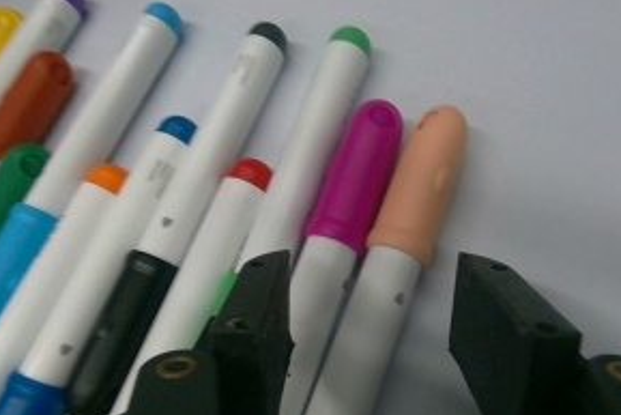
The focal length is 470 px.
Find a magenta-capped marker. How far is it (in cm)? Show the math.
Pixel: (359, 170)
Opposite edges: (331, 163), (388, 183)
Span in pixels = sqrt((388 - 331)^2 + (183 - 163)^2) = 60 px
Real span ≈ 1.7 cm
Distance = focal length * real span / span in pixels = 470 * 1.7 / 60 = 13.3 cm
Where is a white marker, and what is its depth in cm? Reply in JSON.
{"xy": [97, 130], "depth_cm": 15.9}
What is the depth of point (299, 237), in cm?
13.5
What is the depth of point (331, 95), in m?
0.147
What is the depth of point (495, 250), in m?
0.130
